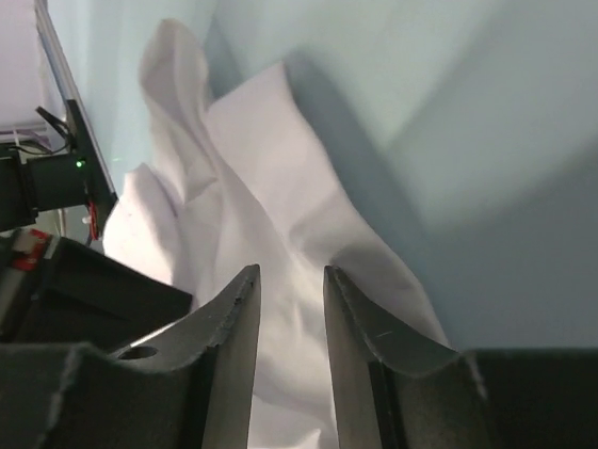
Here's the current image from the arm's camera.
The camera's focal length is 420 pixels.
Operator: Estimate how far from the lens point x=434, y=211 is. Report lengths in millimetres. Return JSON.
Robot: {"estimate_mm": 121}
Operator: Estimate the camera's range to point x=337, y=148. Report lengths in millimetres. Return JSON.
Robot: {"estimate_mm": 146}
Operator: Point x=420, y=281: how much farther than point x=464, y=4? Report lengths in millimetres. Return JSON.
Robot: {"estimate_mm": 28}
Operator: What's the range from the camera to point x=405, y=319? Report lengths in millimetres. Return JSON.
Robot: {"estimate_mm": 124}
